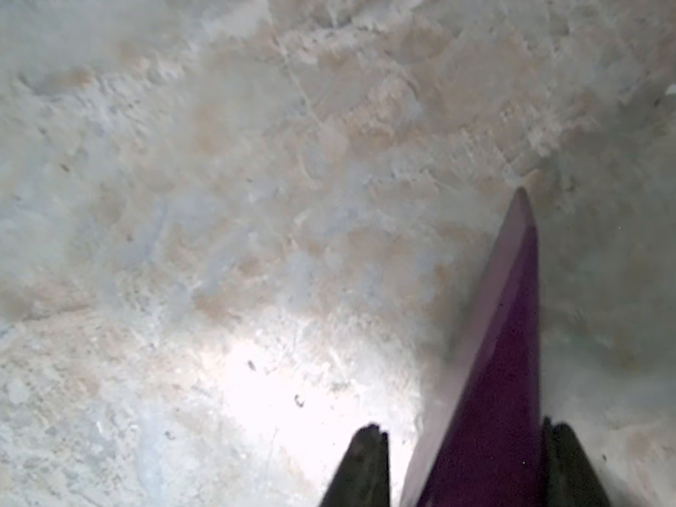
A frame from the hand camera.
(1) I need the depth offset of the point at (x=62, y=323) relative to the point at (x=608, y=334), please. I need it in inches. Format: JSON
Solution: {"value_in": 1.0}
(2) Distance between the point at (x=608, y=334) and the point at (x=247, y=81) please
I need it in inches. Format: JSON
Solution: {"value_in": 3.3}
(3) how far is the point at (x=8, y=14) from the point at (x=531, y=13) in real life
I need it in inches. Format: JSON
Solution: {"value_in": 3.9}
